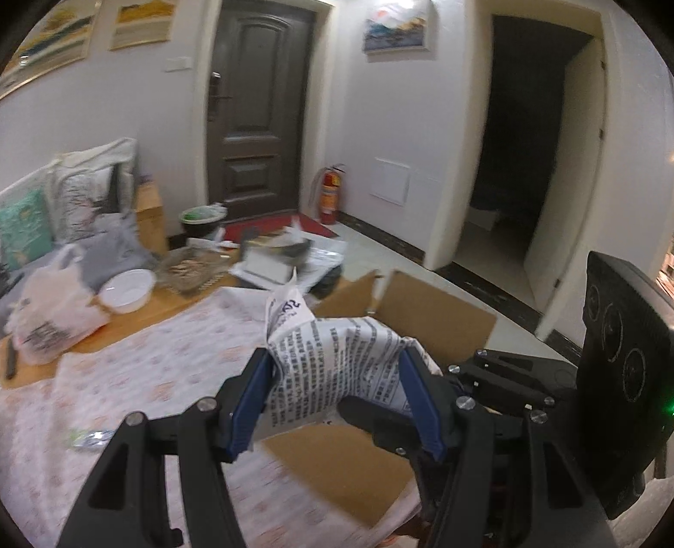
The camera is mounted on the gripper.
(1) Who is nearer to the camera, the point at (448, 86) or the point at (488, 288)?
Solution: the point at (448, 86)
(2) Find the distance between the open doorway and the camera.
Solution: Roughly 1.93 metres.
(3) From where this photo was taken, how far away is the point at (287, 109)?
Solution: Depth: 1.89 metres.
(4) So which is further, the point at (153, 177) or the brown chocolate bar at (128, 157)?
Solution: I can't answer that: there isn't a brown chocolate bar in the photo.
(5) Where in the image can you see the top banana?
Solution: I can't tell, because I don't see any top banana.
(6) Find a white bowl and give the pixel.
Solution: (126, 285)
